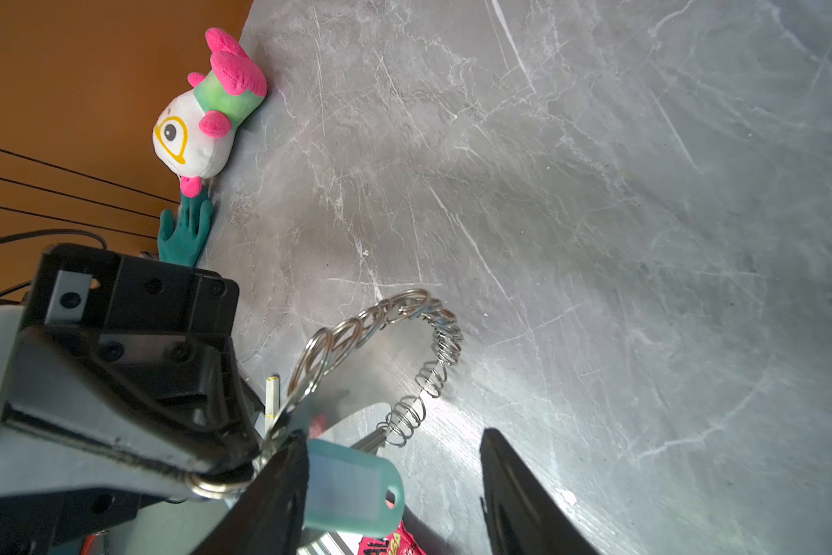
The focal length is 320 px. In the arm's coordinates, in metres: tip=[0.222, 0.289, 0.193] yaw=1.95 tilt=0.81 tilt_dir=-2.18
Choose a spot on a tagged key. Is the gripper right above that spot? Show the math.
Tagged key: at (350, 487)
Going straight down, the gripper lands at: (509, 376)
Error right in the picture ≈ -0.017 m
Error up in the picture ≈ -0.014 m
Picture right, in the arm's axes = (cos(yaw), sin(yaw)) = (cos(1.95), sin(1.95)) = (-0.370, 0.929)
Picture up, in the arm's axes = (-sin(yaw), cos(yaw)) = (-0.929, -0.370)
Move = error right × picture right + error up × picture up = -0.017 × (-0.370, 0.929) + (-0.014) × (-0.929, -0.370) = (0.019, -0.011) m
Goal = tip + move = (0.222, 0.289) + (0.019, -0.011) = (0.241, 0.278) m
Length of the move = √(0.019² + (-0.011)²) = 0.022 m
Lined up (within 0.02 m)? 0.022 ≥ 0.02, so no
